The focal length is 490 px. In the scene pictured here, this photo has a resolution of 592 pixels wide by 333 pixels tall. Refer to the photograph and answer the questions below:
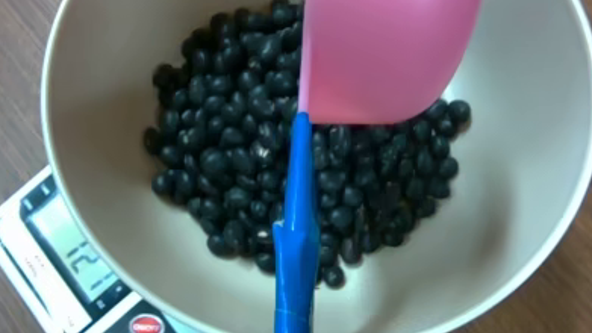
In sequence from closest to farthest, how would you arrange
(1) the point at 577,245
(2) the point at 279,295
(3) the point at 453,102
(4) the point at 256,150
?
(2) the point at 279,295 → (4) the point at 256,150 → (3) the point at 453,102 → (1) the point at 577,245

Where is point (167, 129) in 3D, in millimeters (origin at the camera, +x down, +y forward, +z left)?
(-15, 196, 51)

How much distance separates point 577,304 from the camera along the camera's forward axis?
0.225 meters

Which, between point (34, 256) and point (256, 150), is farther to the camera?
point (34, 256)

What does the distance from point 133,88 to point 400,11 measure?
118 millimetres

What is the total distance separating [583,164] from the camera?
0.457 feet

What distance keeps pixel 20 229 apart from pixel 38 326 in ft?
0.154

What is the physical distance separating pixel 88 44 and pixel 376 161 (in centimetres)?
11.2

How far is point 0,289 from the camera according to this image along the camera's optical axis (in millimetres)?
231

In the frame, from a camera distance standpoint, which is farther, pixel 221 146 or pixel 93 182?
pixel 221 146

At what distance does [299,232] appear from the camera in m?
0.092

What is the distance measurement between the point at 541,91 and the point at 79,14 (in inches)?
6.09

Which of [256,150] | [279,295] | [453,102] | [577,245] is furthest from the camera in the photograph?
[577,245]

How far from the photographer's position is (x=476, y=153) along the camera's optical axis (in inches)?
7.74

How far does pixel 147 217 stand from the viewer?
0.579 ft

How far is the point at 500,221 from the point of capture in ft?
0.538

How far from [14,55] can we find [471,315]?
0.866 feet

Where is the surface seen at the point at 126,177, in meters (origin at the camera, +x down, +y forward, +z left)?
(0.004, 0.177, 0.061)

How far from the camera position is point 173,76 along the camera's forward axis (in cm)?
20.2

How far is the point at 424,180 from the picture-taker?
0.654 ft

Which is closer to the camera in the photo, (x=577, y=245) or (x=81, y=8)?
(x=81, y=8)

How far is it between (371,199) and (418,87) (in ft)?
0.262

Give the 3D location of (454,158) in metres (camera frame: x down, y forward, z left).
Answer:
(-0.003, 0.203, -0.066)
